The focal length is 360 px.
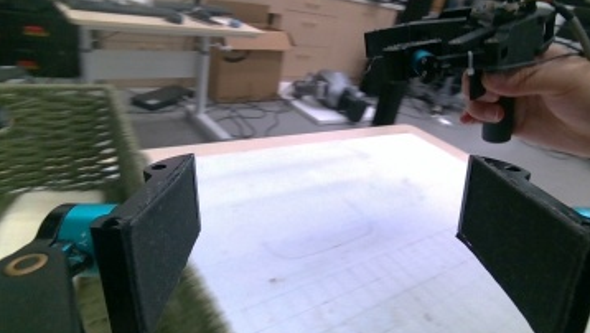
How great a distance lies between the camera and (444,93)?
369.0 centimetres

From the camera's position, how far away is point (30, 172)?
1.172 ft

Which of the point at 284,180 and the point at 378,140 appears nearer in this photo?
the point at 284,180

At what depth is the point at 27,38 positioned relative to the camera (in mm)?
2184

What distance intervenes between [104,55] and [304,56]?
181.4 cm

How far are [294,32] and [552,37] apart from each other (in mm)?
2904

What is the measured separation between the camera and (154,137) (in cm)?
192.2

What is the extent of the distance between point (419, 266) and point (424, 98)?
3.60 m

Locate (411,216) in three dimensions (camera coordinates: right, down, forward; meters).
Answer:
(0.153, 0.066, 0.474)

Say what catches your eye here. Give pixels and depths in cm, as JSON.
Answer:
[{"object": "blurred basket wall", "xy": [35, 136], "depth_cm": 34.4}, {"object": "white gridded mat", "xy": [317, 233], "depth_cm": 40.8}]

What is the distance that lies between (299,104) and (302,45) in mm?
677

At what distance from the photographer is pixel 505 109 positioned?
0.29 meters

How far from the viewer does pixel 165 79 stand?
250.3 cm

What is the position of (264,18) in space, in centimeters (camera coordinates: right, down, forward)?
(-23.4, -113.0, 269.7)

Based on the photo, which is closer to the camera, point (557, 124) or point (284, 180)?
point (557, 124)

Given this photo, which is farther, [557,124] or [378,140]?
[378,140]

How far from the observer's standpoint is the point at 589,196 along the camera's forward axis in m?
2.27

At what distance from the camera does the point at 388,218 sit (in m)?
0.46
